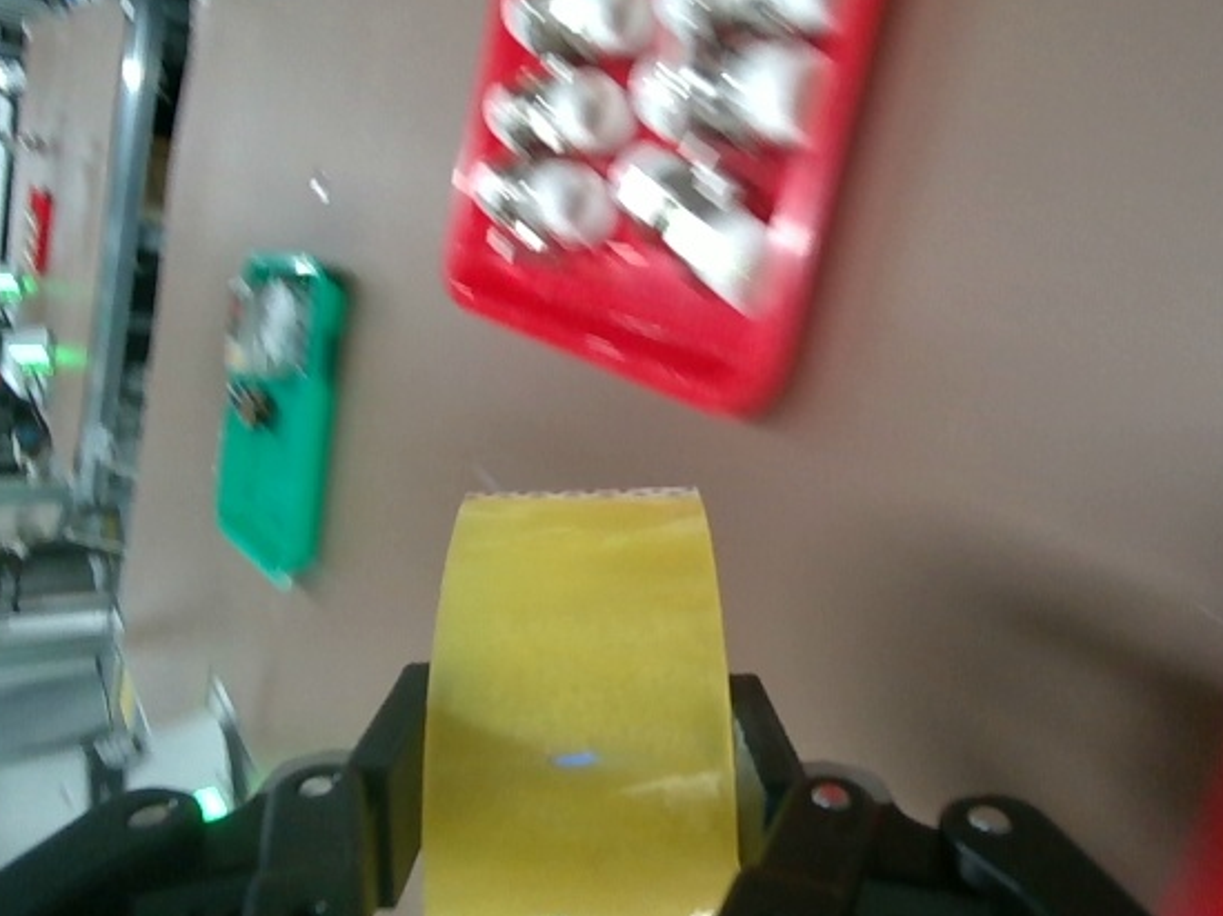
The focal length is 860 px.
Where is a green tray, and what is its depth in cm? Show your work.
Position in the image: (290, 303)
Edges: (262, 572), (293, 254)
Apparent size = √((293 − 262)² + (572 − 254)²) = 320 px
Physical size ≈ 33.0 cm
Depth = focal length × physical size / apparent size = 860 × 33.0 / 320 = 88.7 cm
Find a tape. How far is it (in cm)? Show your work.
Position in the image: (581, 777)
Edges: (428, 711), (728, 711)
Apparent size = 728 − 428 = 300 px
Physical size ≈ 4.8 cm
Depth = focal length × physical size / apparent size = 860 × 4.8 / 300 = 13.8 cm
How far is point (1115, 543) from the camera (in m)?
0.29
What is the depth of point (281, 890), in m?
0.09
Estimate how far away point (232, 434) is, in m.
0.98
